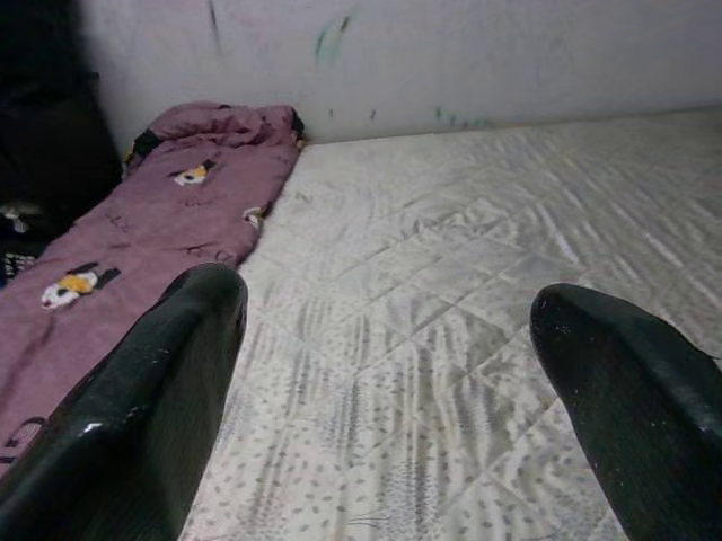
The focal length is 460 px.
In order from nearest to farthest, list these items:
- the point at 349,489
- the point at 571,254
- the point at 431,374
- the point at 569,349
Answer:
the point at 569,349, the point at 349,489, the point at 431,374, the point at 571,254

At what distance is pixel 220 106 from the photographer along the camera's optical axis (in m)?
1.262

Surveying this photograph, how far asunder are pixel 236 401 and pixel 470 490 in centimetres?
28.8

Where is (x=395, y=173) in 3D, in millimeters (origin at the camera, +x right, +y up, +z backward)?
(75, 226, -1079)

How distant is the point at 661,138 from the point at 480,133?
16.95 inches

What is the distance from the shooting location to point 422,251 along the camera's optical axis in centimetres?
78.5

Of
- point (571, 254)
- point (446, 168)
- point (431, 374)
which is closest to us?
point (431, 374)

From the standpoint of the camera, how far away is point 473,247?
30.64 inches

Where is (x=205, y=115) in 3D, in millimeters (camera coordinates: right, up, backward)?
(-429, 419, -1247)

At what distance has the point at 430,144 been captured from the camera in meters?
1.216

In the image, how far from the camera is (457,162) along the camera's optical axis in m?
1.093

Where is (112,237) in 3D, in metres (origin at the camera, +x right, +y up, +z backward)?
(-0.498, 0.063, -0.906)

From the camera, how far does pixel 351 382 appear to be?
0.559 m

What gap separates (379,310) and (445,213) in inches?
12.15

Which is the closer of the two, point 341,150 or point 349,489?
point 349,489

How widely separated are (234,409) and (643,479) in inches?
20.98

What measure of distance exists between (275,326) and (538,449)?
1.242ft

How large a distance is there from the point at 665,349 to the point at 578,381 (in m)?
0.020

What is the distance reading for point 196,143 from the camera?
125.0cm

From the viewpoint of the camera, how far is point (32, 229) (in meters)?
1.134

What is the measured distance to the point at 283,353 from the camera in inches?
24.19
